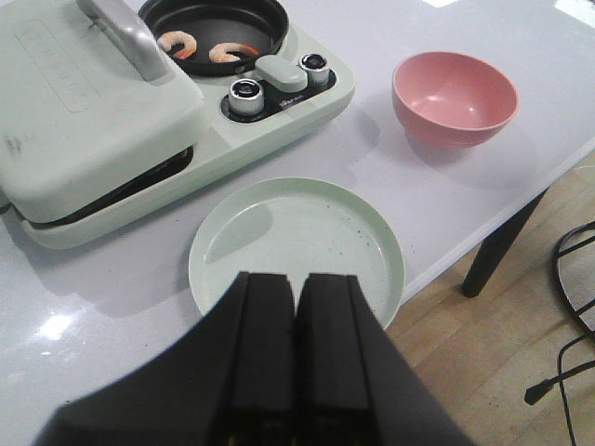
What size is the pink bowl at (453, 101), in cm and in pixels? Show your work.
Physical span ≈ 13.3 cm
Opposite edges: (393, 99), (517, 99)
Apparent span = 517 - 393 = 124 px
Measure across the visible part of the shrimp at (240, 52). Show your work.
Physical span ≈ 5.3 cm
Opposite edges: (209, 52), (258, 52)
Apparent span = 258 - 209 = 49 px
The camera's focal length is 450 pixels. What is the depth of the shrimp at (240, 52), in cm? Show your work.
Distance = focal length * physical span / apparent span = 450 * 5.3 / 49 = 48.7 cm
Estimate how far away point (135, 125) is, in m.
0.351
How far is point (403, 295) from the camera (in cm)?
38.1
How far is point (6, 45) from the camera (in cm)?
40.8
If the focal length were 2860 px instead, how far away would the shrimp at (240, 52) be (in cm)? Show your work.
Distance = focal length * physical span / apparent span = 2860 * 5.3 / 49 = 309.3 cm
